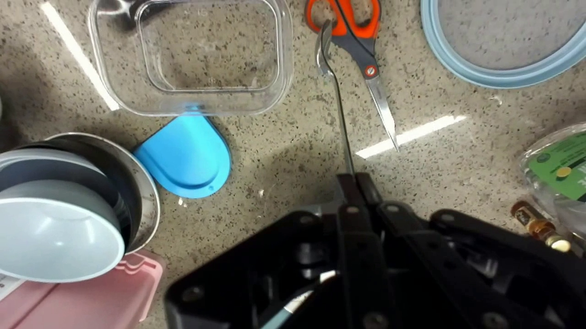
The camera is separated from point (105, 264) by 15.8 inches.
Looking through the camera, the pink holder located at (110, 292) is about 17.2 inches away.
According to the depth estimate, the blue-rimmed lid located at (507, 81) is 14.1 inches from the camera.
